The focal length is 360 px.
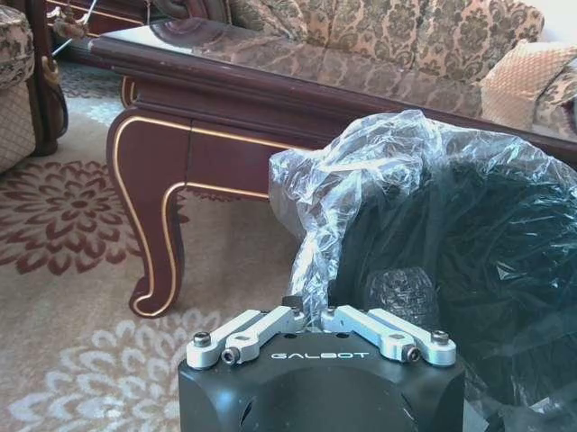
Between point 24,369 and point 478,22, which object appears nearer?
point 24,369

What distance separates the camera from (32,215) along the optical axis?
33.84 inches

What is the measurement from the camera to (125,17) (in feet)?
4.672

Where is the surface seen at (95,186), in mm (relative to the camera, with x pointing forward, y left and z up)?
(1032, 568, 99)

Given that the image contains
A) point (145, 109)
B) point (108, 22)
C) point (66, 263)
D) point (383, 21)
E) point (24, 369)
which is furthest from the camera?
point (383, 21)

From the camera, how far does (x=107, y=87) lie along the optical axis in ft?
6.060

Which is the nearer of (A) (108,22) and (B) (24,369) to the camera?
(B) (24,369)

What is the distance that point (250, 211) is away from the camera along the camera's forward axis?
1.114 metres

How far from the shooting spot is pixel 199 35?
2.111ft

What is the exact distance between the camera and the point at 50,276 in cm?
71.5

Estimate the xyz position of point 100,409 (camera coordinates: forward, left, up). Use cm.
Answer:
(52.5, 28.2, -28.3)

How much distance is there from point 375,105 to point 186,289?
54.4 centimetres

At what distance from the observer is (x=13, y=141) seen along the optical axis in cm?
92.7

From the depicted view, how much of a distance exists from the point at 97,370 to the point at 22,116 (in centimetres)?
75.9

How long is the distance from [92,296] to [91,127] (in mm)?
951

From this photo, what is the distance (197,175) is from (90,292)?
376 mm

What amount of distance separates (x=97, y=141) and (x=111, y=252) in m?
0.668

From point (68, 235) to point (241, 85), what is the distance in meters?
0.630

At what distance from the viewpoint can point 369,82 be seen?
1.896ft

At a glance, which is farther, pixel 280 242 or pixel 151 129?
pixel 280 242

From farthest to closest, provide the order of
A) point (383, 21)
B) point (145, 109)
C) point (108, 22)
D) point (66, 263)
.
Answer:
point (383, 21) > point (108, 22) > point (66, 263) > point (145, 109)

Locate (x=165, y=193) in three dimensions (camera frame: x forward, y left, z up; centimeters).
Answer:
(55.0, 19.2, 4.3)

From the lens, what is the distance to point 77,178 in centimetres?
104.8
